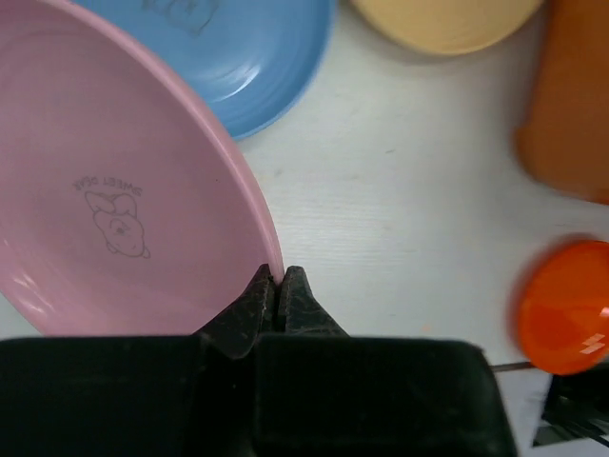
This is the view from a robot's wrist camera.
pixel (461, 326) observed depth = 37.1 cm
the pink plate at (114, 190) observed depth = 16.4 cm
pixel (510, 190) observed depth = 34.5 cm
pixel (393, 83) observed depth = 29.6 cm
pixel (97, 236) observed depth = 18.1 cm
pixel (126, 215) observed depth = 16.9 cm
